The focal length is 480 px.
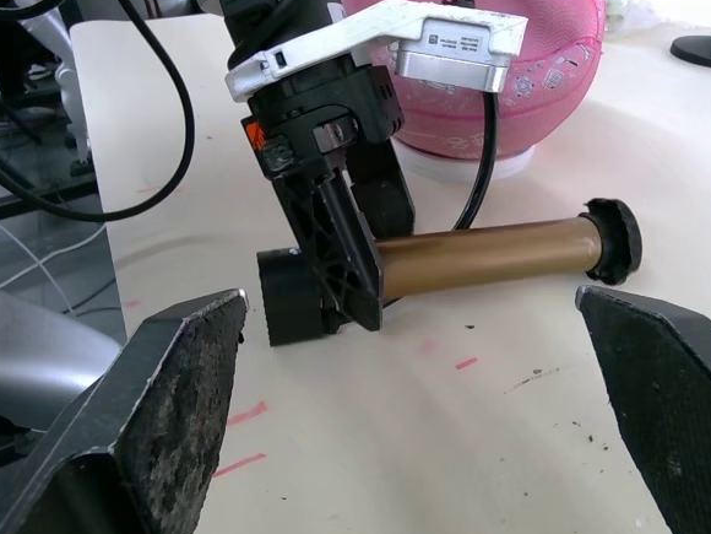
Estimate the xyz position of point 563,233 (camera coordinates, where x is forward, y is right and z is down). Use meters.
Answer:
(0.248, 0.108, -0.017)

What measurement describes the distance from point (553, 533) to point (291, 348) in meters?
0.133

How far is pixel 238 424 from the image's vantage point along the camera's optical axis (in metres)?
0.204

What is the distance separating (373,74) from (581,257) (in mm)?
146

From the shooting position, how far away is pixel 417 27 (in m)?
0.163

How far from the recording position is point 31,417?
38.1cm

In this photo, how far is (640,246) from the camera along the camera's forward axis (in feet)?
0.811

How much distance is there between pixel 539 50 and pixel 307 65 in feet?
0.566

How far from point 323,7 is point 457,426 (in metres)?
0.172

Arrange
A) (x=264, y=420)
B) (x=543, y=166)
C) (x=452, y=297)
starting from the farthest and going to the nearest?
(x=543, y=166), (x=452, y=297), (x=264, y=420)

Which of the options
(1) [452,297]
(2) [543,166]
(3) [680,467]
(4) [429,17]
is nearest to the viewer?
(3) [680,467]

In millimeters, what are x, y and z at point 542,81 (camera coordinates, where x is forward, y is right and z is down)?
(272, 106, -105)

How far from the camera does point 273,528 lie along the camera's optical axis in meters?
0.172

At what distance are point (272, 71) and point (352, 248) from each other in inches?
2.87

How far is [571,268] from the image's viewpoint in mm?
252

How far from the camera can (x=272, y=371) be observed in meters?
0.224

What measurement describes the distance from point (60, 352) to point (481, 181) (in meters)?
0.357

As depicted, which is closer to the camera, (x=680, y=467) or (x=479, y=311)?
(x=680, y=467)

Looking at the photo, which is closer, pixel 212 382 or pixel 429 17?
pixel 212 382

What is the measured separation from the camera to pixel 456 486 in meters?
0.179

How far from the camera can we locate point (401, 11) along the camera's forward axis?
16.2 cm

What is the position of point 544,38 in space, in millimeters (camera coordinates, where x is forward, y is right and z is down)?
(277, 110, -132)
